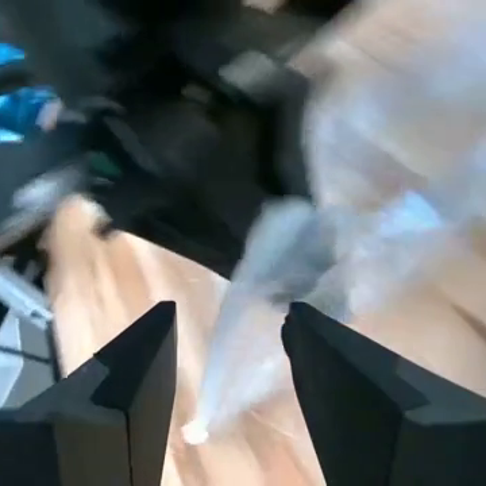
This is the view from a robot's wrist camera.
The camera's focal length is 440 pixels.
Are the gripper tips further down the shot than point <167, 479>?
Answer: no
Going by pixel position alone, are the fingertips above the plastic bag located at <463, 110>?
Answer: no
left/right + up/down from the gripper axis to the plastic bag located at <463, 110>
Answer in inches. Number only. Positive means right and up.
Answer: 3.2, 1.8
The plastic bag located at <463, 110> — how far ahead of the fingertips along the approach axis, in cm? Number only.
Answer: 5.8
